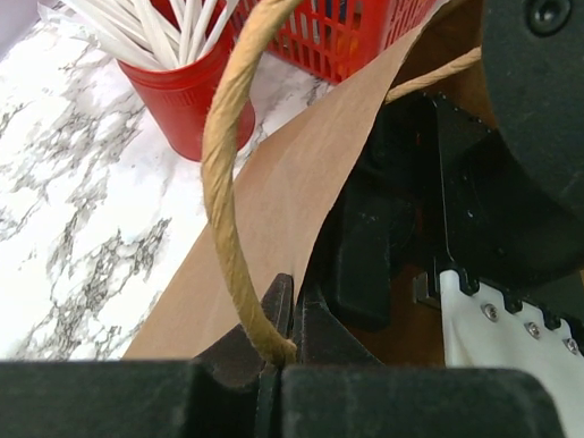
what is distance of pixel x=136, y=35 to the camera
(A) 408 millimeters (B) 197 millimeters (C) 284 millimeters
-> A
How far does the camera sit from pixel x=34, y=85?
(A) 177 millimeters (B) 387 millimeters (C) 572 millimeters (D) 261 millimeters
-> C
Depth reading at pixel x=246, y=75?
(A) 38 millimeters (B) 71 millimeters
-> B
